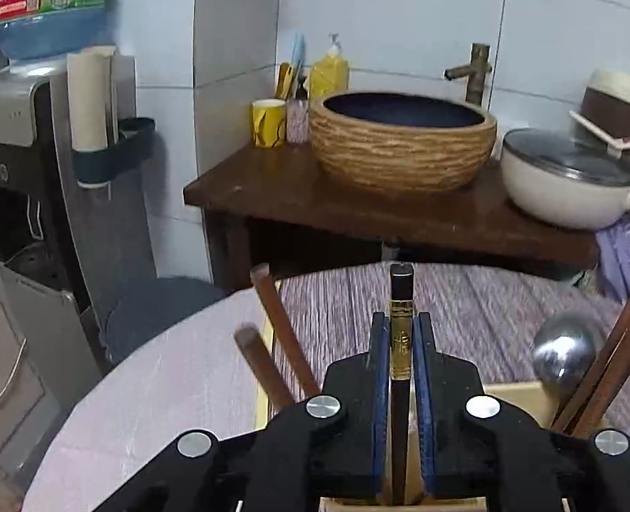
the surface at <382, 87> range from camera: 40.7 in
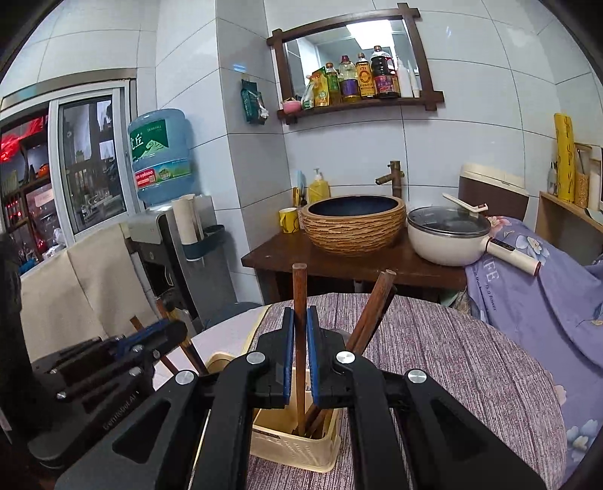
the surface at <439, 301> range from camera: 24.5 in
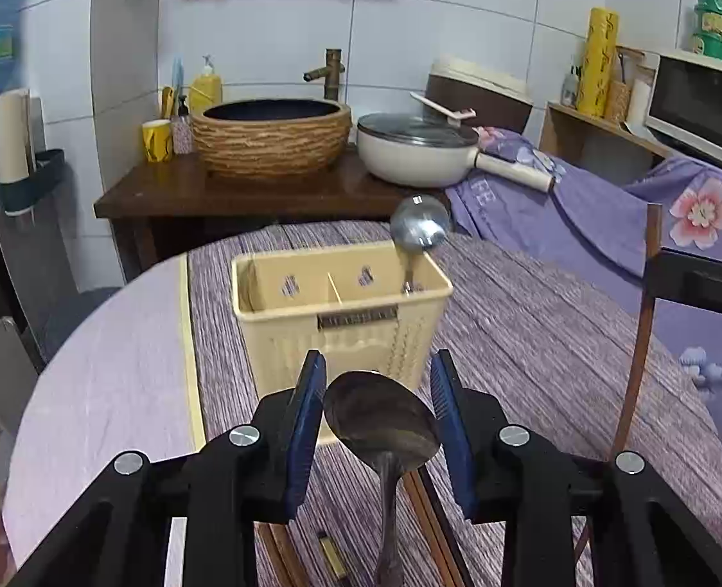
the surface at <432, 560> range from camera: 9.5 in
